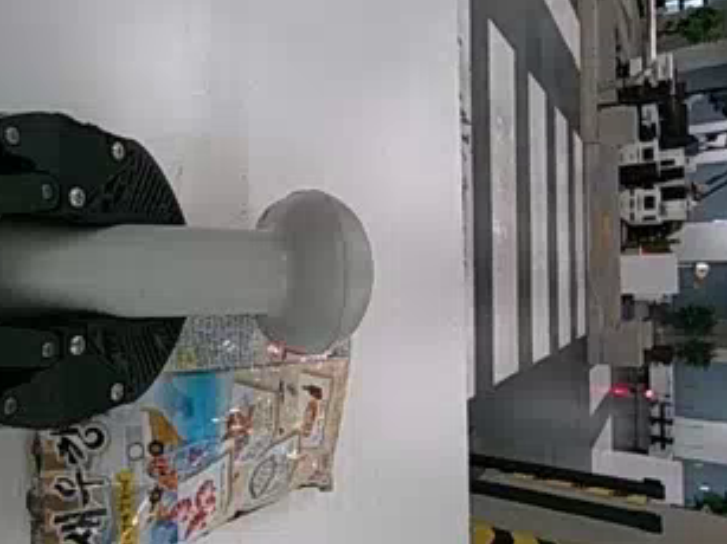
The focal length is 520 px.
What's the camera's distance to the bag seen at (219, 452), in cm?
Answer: About 23.2 cm from the camera.
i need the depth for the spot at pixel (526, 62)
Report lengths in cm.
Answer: 395.4 cm, roughly.
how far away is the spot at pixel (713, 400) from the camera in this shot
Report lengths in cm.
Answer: That's 1227.2 cm.
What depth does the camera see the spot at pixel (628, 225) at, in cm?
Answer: Around 894.4 cm.
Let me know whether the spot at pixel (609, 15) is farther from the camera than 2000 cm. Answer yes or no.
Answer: No.
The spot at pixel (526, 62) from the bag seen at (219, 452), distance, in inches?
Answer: My estimate is 168.9 in.
